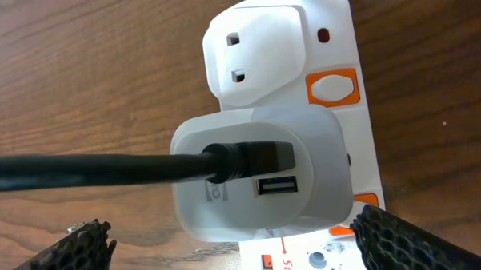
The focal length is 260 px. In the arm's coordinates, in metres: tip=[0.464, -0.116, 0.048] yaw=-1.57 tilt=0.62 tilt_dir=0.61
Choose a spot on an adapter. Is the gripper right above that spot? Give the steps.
Adapter: pixel (294, 200)
Going straight down, the gripper lands at: (221, 237)
Offset right in the image ≈ 0.026 m
Offset up in the image ≈ 0.015 m
Image right, in the arm's axes = (cos(yaw), sin(yaw)) = (cos(-1.57), sin(-1.57)) = (0.001, -1.000)
Image up, in the arm's axes = (-sin(yaw), cos(yaw)) = (1.000, 0.001)
Move = offset right × image right + offset up × image up = 0.026 × (0.001, -1.000) + 0.015 × (1.000, 0.001) = (0.015, -0.026) m
Target = tip + move = (0.464, -0.116) + (0.015, -0.026) = (0.479, -0.142) m
Distance to move = √(0.015² + (-0.026)²) = 0.030 m
Lined up (within 0.02 m)? 0.030 ≥ 0.02, so no
